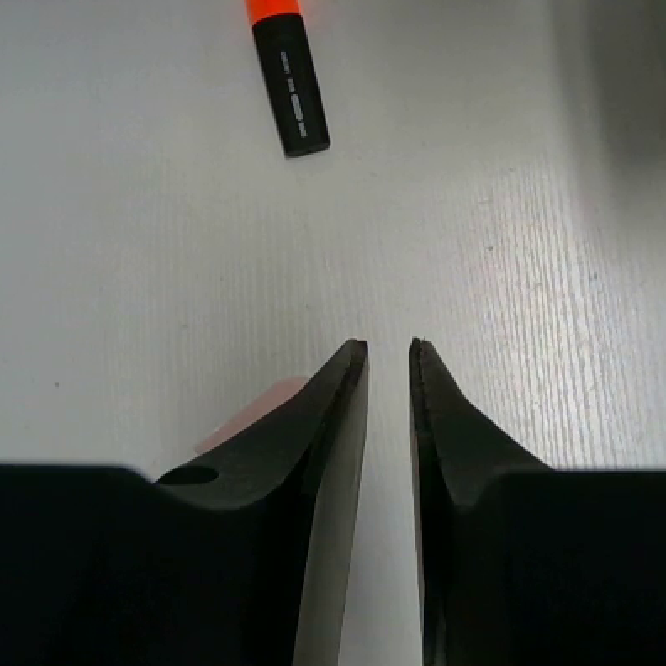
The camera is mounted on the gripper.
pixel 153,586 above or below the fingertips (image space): below
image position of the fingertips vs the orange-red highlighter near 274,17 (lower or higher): lower
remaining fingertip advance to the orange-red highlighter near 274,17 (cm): 24.0
